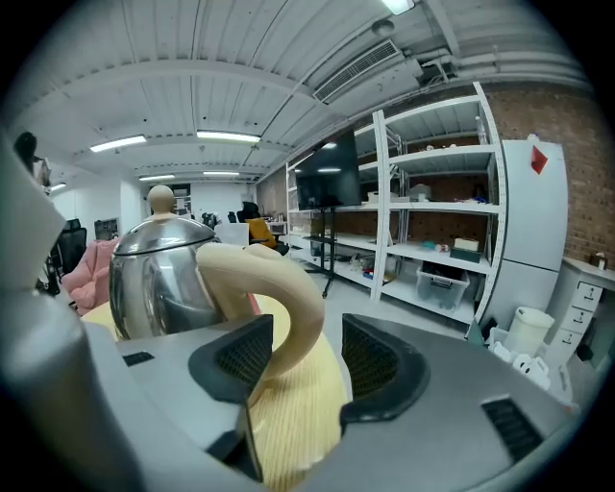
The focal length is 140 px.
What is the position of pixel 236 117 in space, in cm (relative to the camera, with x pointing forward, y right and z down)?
(212.5, -129.6, -241.1)

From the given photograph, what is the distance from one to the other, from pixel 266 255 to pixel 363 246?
1586 millimetres

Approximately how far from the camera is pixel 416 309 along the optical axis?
3.891 feet

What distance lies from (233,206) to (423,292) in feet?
19.554

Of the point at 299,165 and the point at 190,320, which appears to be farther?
the point at 299,165

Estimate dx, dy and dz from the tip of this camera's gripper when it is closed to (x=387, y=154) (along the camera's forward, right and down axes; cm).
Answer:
(105.4, 80.6, -91.0)

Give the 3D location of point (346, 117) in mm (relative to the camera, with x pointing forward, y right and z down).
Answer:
(1945, 702, -2108)

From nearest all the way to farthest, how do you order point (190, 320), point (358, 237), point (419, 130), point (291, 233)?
point (190, 320)
point (419, 130)
point (358, 237)
point (291, 233)

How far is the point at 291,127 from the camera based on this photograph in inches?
106.88

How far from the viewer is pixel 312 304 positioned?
4.10 inches

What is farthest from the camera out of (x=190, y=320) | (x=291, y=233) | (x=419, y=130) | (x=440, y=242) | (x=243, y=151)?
(x=243, y=151)

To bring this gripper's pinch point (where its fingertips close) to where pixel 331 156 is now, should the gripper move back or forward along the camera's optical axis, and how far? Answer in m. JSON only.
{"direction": "forward", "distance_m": 1.307}

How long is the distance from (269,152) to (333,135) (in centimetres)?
232.7

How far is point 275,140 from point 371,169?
10.085ft

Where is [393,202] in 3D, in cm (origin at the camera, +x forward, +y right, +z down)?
(122.1, 83.7, -38.7)

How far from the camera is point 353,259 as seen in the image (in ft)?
6.776

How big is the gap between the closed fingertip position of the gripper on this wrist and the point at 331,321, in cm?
129.8

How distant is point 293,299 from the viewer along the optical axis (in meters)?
0.100

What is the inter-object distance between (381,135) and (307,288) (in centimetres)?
169.5

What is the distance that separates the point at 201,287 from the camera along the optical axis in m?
0.085

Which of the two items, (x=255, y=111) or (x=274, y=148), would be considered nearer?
(x=255, y=111)

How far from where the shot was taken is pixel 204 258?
9.9 centimetres

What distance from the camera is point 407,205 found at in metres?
1.080

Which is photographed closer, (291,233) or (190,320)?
(190,320)

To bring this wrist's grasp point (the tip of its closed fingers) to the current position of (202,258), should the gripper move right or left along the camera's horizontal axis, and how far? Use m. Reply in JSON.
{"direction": "left", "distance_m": 0.072}

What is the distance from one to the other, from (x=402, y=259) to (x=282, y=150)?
3.829m

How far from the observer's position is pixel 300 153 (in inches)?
130.87
